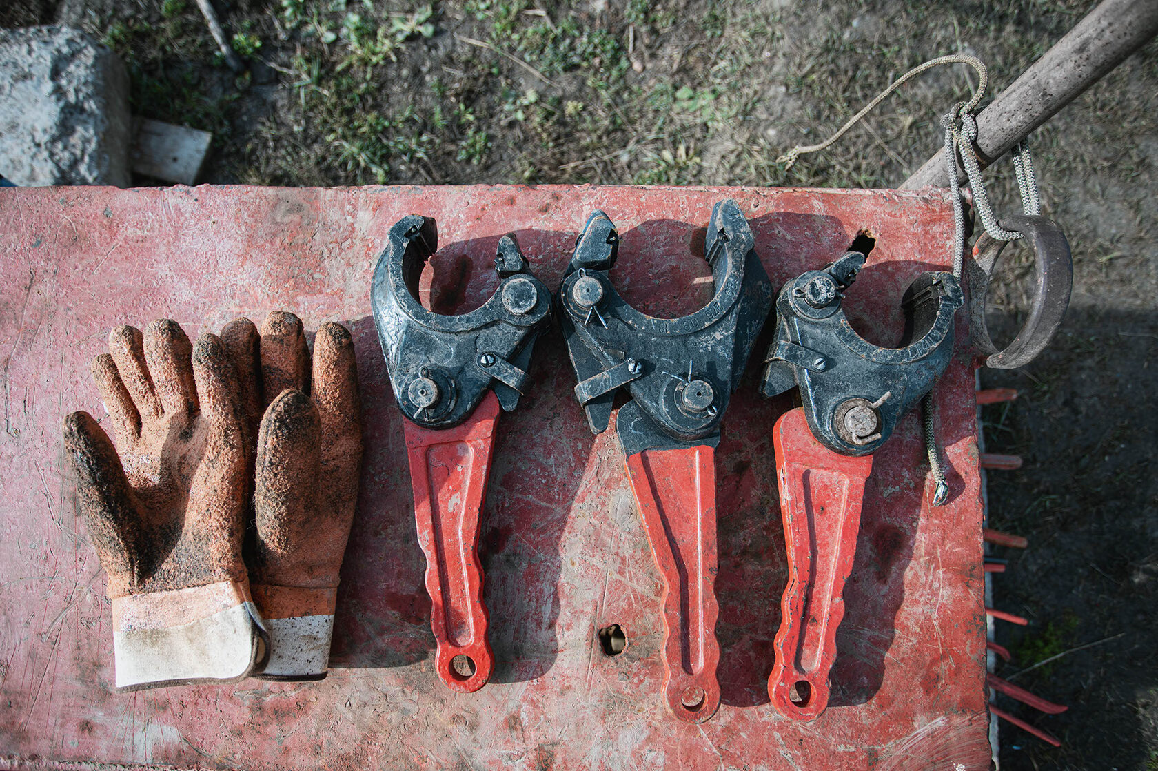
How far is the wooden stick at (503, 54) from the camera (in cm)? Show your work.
Edges: (457, 35), (559, 86)
Physical size ~ 12.8 cm
Apparent size = sqrt((559 - 457)**2 + (86 - 35)**2) = 114 px
Focal length ~ 870 px
Depth = focal length * physical size / apparent size = 870 * 12.8 / 114 = 97.7 cm
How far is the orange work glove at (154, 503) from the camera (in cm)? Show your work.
Edges: (156, 319), (191, 682)
Physical size ~ 26.3 cm
Apparent size = sqrt((191 - 156)**2 + (682 - 319)**2) = 365 px
Depth = focal length * physical size / apparent size = 870 * 26.3 / 365 = 62.7 cm
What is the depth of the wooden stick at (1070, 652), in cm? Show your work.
Edges: (1007, 678), (1125, 633)
Physical size ~ 13.0 cm
Apparent size = sqrt((1125 - 1007)**2 + (678 - 633)**2) = 126 px
Depth = focal length * physical size / apparent size = 870 * 13.0 / 126 = 89.8 cm
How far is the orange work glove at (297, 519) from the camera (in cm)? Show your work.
Edges: (325, 322), (307, 678)
Physical size ~ 26.5 cm
Apparent size = sqrt((325 - 307)**2 + (678 - 322)**2) = 356 px
Depth = focal length * physical size / apparent size = 870 * 26.5 / 356 = 64.8 cm
